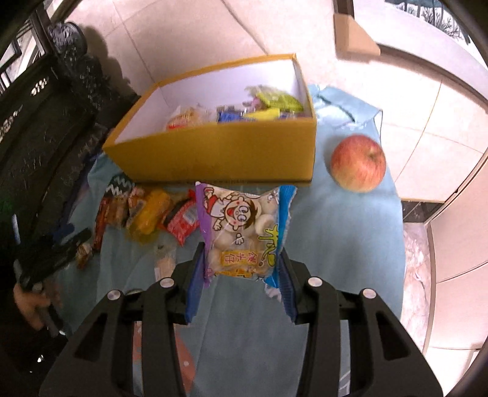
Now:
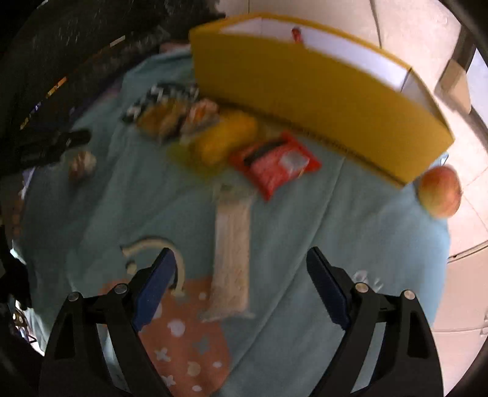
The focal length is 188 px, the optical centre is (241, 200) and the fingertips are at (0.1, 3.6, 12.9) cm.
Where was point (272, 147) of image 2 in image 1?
[177, 210]
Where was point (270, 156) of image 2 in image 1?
[176, 217]
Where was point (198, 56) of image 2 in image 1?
[115, 160]
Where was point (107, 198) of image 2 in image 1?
[102, 273]
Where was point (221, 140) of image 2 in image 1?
[146, 218]
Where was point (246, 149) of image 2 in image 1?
[163, 216]
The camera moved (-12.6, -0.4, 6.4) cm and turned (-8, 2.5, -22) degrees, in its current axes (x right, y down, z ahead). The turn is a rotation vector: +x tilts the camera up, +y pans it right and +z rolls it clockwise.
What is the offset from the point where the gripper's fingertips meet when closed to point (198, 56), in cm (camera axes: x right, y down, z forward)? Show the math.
Same point in image 1: (115, 160)
Lens distortion: too large to triangulate
Depth by eye ≈ 18.0 cm
Right of the camera ≈ -5.3 cm
Down from the camera ≈ -17.9 cm
From the fingertips = (right, down, depth) - fingertips = (-5.3, -17.9, 18.0) - (0.1, 3.6, 12.9) = (-5.4, -21.5, 5.1) cm
Is that point where the fingertips would close? no
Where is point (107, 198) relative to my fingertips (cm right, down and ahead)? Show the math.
Same point in image 1: (102, 273)
Lens distortion: too large to triangulate
Depth by eye ≈ 18.6 cm
Right of the camera ≈ -16.3 cm
Down from the camera ≈ -0.2 cm
From the fingertips = (right, down, depth) - fingertips = (-16.3, -0.2, 18.6) - (0.1, 3.6, 12.9) = (-16.4, -3.8, 5.7) cm
Is that point where the fingertips would close? no
